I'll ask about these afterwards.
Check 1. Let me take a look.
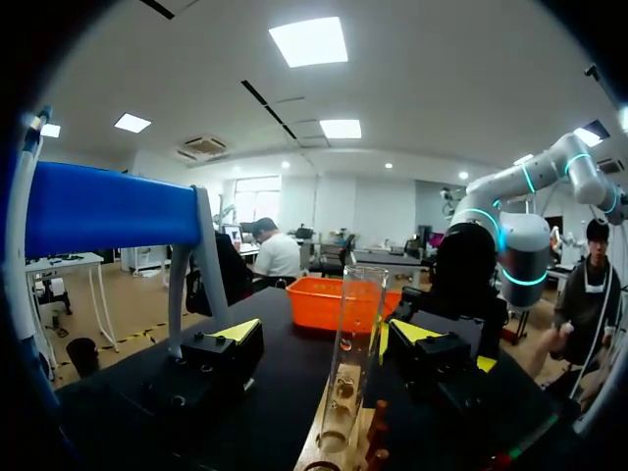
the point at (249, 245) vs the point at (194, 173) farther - The point at (194, 173)
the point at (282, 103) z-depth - 221 cm
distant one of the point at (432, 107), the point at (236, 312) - The point at (432, 107)
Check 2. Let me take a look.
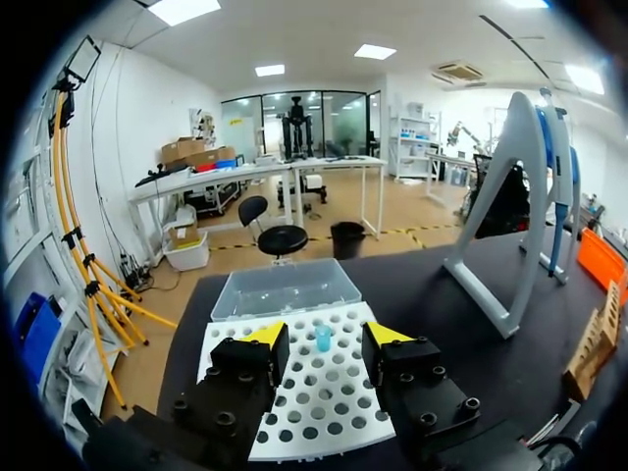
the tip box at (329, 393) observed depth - 10 cm
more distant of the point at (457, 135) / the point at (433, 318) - The point at (457, 135)
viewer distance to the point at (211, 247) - 190 cm
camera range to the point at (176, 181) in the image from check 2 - 134 cm
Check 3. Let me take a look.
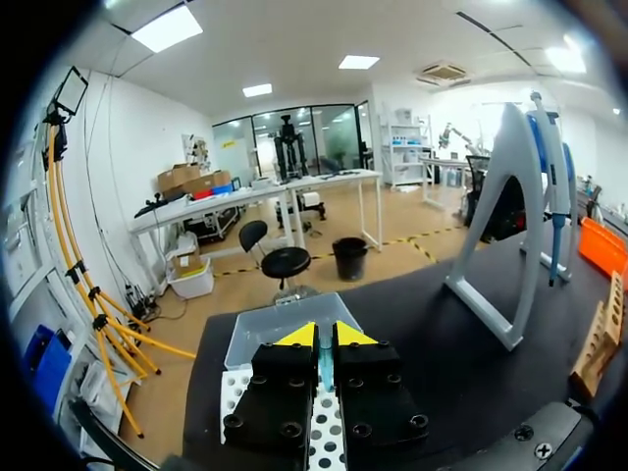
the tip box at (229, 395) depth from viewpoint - 12 cm
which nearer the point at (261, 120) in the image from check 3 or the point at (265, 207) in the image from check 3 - The point at (265, 207) in the image from check 3
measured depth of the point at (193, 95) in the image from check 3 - 254 cm
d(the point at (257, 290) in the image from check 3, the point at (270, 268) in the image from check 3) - 52 cm
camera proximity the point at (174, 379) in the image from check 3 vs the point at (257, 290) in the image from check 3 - The point at (174, 379) in the image from check 3
